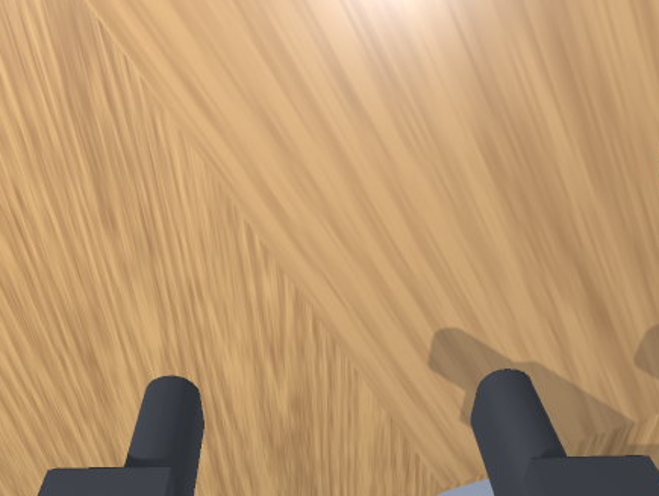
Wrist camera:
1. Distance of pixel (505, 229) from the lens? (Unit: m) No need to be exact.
0.23
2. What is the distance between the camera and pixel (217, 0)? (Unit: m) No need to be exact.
0.18
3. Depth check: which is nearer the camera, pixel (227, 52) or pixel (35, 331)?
pixel (227, 52)
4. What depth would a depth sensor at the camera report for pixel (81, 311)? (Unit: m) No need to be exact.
0.24
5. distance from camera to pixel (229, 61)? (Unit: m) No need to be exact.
0.19
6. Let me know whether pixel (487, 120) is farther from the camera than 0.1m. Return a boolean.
True
